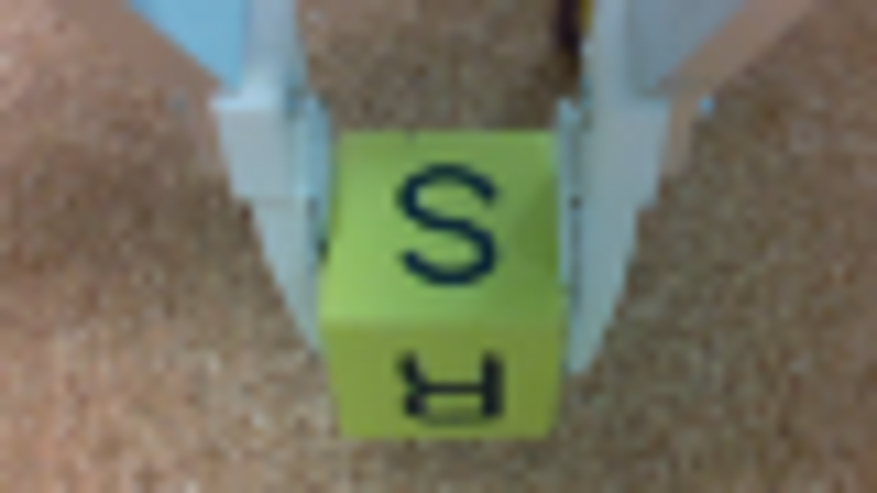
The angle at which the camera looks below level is 53°.
